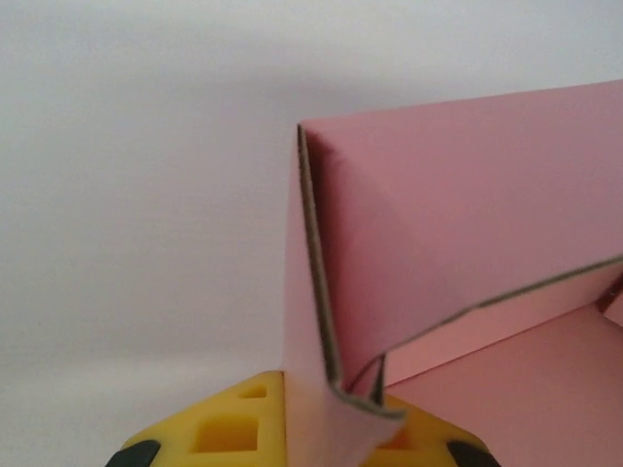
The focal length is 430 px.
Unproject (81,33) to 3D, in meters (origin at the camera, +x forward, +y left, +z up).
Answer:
(0.230, 0.126, 0.110)

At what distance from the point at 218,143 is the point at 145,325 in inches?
4.14

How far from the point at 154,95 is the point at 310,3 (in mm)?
132

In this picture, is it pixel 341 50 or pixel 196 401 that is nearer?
pixel 196 401

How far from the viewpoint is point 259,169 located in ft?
0.791

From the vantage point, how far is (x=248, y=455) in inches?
2.35

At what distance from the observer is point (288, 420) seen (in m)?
0.070

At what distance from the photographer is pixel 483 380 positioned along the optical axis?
142mm

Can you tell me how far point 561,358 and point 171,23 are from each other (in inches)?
10.29

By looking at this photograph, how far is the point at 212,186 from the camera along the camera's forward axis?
9.00 inches

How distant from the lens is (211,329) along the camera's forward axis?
0.677 feet

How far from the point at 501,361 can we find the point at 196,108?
19.7cm

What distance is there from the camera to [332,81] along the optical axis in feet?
0.911

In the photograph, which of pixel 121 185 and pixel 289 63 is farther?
pixel 289 63

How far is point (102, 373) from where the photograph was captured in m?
0.185

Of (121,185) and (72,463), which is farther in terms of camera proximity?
(121,185)

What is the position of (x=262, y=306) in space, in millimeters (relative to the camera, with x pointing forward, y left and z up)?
(219, 25, -37)

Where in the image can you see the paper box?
(469, 249)
